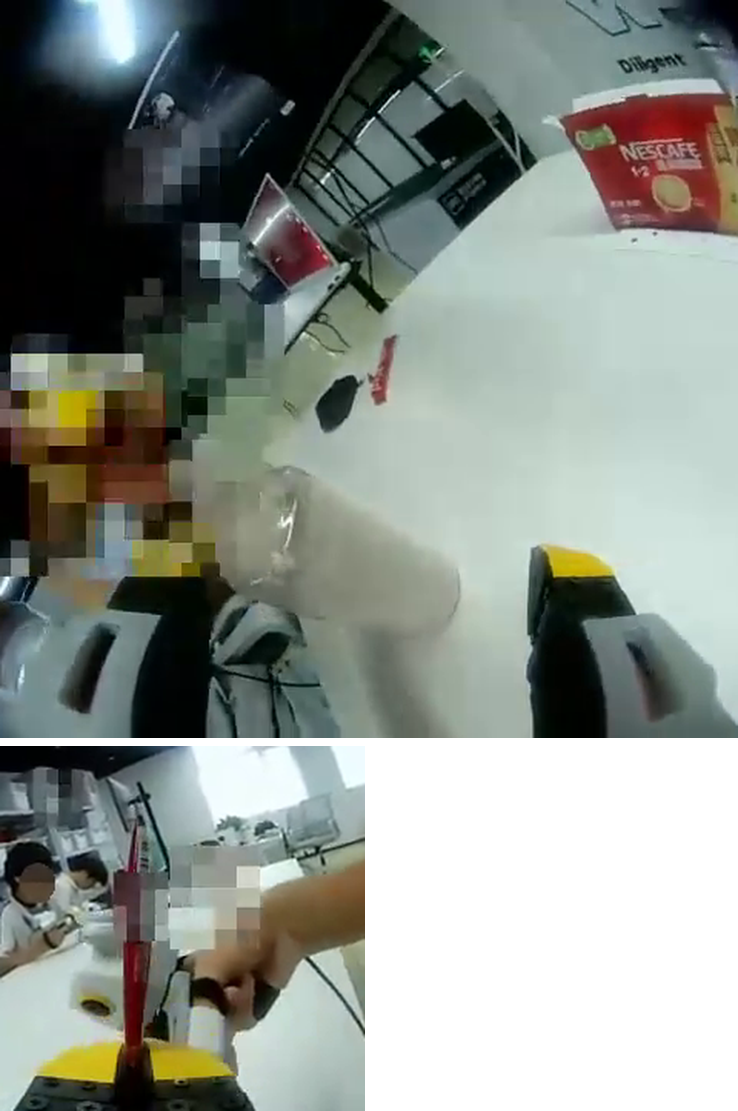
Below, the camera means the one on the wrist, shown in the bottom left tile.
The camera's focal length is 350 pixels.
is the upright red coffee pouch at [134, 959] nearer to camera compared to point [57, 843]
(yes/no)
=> Yes.
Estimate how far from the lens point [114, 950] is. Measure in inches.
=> 8.8 inches.
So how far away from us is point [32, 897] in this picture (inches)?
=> 63.1 inches.
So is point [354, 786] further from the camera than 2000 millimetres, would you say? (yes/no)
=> Yes.
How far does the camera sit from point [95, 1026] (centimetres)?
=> 69.4 centimetres.
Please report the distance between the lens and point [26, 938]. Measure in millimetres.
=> 1543 millimetres.
